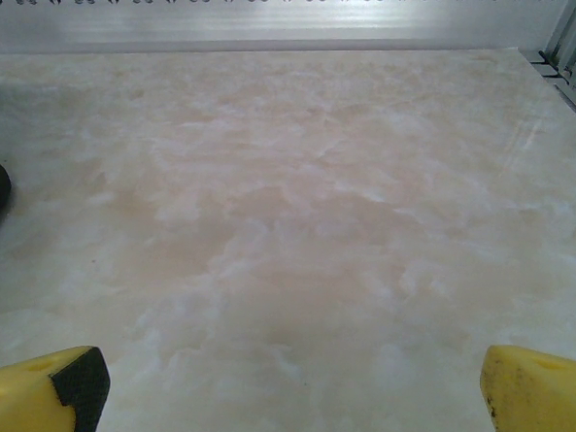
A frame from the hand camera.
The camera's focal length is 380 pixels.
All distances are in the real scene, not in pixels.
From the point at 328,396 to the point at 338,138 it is 0.187 m.
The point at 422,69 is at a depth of 0.362 m.
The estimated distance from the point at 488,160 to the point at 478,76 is 0.128 m.
